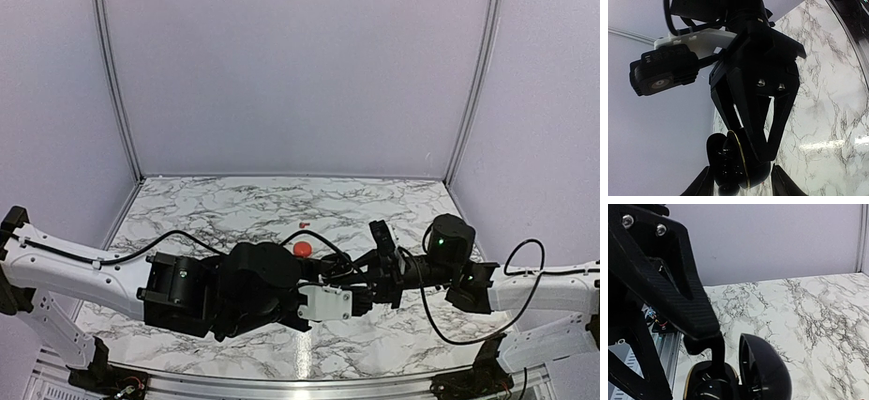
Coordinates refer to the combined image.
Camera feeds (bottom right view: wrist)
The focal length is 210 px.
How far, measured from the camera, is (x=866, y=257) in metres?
0.78

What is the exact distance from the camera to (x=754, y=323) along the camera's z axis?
524mm

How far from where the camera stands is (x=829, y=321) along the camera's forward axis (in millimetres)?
507

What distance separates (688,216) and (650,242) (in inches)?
24.39

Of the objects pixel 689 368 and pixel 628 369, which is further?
pixel 689 368

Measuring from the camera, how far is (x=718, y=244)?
716mm

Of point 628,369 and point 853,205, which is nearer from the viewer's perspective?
point 628,369

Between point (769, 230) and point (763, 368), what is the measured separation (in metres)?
0.71

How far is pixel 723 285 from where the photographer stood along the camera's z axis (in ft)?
2.38

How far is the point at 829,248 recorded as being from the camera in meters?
0.78

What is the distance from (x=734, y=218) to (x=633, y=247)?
0.66 meters

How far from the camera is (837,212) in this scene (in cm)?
71.5

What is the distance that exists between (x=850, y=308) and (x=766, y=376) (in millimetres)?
576

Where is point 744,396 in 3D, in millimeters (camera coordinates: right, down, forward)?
(3, 38, 80)

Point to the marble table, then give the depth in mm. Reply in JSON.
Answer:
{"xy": [813, 324], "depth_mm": 505}

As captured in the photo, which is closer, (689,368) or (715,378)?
(715,378)

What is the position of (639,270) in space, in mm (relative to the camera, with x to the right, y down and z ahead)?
(-36, -12, 70)

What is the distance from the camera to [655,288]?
0.07 m
